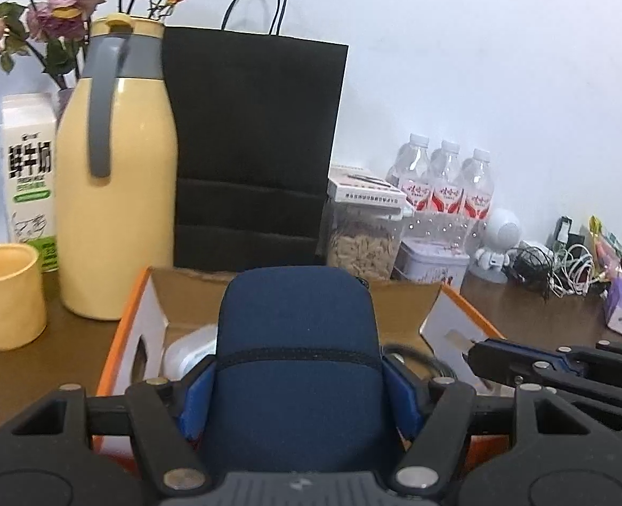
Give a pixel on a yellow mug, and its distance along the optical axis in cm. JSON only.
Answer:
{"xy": [0, 297], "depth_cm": 27.8}

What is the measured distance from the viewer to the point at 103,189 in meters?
0.33

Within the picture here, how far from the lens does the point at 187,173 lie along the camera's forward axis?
1.620 ft

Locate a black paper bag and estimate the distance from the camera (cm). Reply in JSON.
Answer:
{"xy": [251, 148], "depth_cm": 49.3}

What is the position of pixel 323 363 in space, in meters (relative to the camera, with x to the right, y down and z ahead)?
(0.004, 0.036, 0.128)

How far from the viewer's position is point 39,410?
2.87 inches

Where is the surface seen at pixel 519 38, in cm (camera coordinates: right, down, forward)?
(39.1, -40.3, 59.3)

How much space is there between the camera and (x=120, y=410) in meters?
0.09

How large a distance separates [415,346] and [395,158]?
0.34 meters

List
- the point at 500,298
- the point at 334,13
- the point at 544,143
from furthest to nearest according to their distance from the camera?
the point at 544,143 → the point at 500,298 → the point at 334,13

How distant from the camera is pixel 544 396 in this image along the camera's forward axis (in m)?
0.08

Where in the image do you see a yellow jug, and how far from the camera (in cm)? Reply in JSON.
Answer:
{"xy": [115, 206], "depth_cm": 34.3}

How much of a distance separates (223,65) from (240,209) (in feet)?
0.62

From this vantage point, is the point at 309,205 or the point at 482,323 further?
the point at 309,205

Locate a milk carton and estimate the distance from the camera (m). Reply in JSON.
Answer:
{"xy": [30, 174], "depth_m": 0.390}

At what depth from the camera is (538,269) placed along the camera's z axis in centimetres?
67.8

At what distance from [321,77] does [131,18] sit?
24.5cm

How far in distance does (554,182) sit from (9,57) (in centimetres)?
95.3

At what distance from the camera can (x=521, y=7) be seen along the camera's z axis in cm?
57.0

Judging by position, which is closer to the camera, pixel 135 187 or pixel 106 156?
pixel 106 156

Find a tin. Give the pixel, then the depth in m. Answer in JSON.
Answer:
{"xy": [432, 262], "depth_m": 0.569}

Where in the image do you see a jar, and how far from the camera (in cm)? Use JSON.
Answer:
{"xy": [365, 244], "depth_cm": 54.6}

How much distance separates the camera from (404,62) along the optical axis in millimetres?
586
